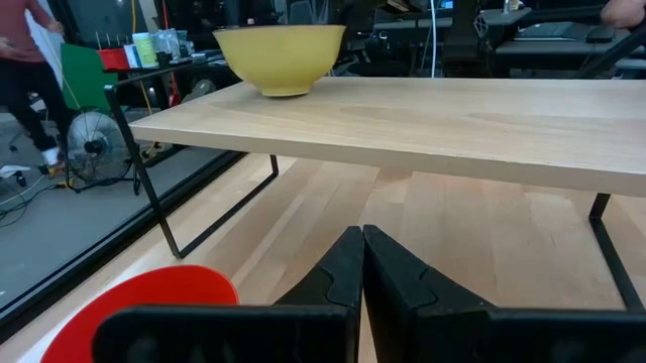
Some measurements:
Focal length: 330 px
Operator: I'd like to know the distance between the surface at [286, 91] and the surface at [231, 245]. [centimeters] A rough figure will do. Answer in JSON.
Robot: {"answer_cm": 18}
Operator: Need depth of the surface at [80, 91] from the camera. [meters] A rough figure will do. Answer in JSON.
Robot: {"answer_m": 3.10}
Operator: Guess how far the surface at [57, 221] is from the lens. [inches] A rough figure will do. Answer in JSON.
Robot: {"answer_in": 86}
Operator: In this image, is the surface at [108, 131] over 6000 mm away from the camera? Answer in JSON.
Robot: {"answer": false}
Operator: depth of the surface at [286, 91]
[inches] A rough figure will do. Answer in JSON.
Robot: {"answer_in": 12}
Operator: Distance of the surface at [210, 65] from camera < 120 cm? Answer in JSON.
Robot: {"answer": false}
